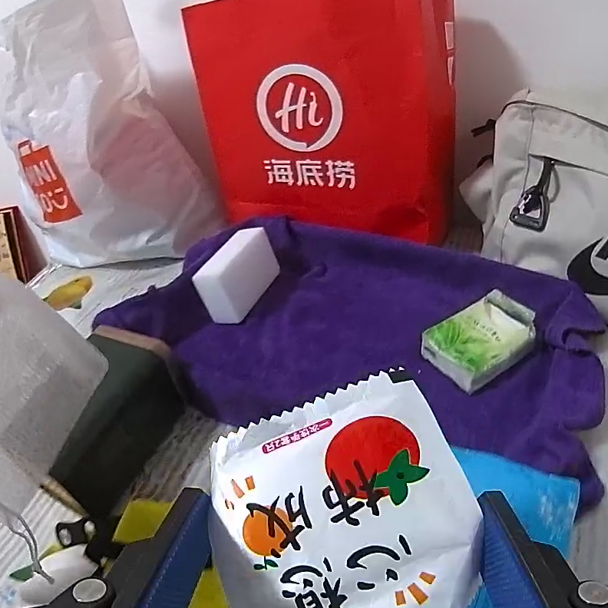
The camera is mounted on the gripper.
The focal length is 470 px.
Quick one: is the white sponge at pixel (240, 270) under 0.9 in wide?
No.
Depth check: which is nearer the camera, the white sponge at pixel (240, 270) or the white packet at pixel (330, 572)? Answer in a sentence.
From the camera's viewpoint, the closer of the white sponge at pixel (240, 270) and the white packet at pixel (330, 572) is the white packet.
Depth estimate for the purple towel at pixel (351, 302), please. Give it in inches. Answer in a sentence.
The depth of the purple towel at pixel (351, 302) is 16.1 in.
